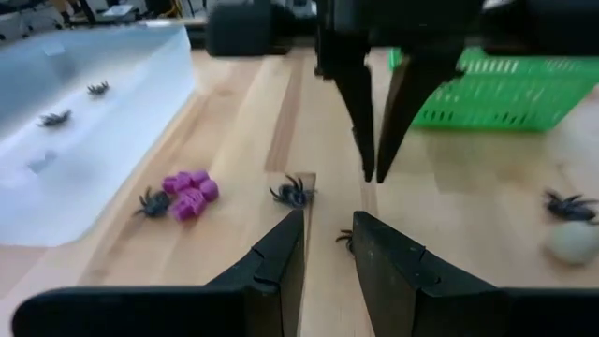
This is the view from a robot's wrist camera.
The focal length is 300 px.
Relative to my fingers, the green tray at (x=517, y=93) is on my right.
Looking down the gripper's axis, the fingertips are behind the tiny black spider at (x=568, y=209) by 7 centimetres.
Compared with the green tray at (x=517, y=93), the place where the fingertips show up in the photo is lower.
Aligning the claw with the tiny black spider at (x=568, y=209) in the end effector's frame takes 15 centimetres to the right and 3 centimetres down.
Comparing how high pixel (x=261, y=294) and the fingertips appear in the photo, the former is lower.
